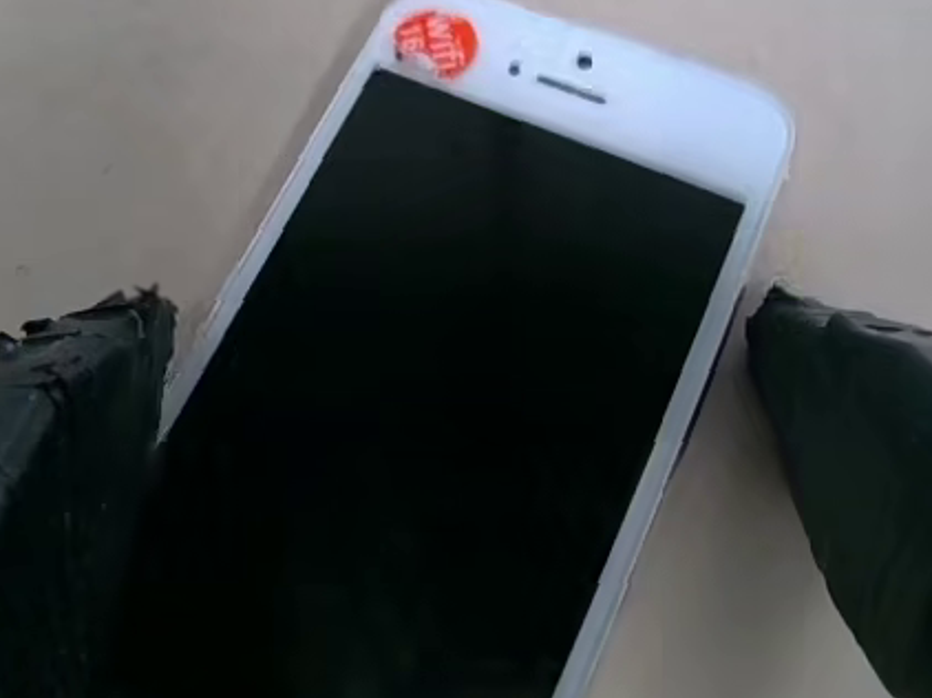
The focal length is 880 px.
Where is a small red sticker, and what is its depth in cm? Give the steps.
Position in the image: (440, 38)
Edge pixels: (402, 22), (473, 58)
Size in pixels = sqrt((473 - 402)**2 + (58 - 22)**2) = 80 px
Physical size ~ 1.2 cm
Distance from the camera = focal length * physical size / size in pixels = 880 * 1.2 / 80 = 13.2 cm
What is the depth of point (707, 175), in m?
0.108
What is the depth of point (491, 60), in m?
0.118
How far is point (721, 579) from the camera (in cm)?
9.1
